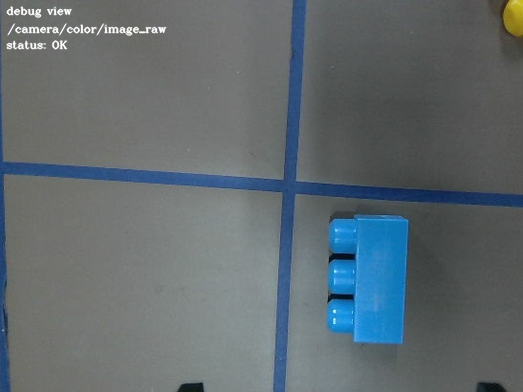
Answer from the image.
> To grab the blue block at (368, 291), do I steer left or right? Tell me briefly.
Hmm, right.
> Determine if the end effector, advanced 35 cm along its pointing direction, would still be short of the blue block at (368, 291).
no
